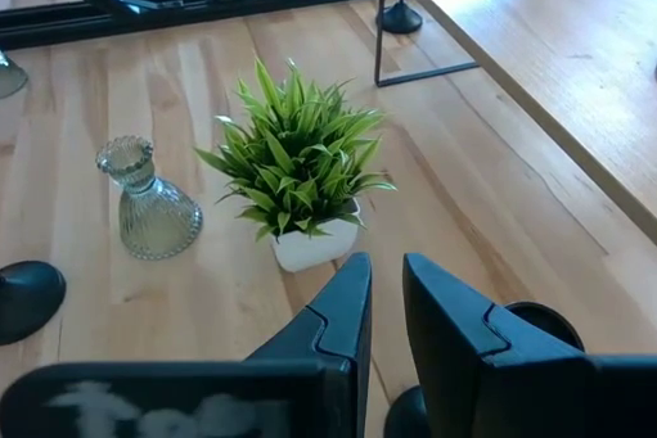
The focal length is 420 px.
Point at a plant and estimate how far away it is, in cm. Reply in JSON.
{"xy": [293, 159], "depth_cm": 25.1}
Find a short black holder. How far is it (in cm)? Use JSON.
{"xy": [13, 302], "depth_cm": 30.6}
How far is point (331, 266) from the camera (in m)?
0.349
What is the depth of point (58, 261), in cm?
34.7
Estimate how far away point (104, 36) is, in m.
0.573
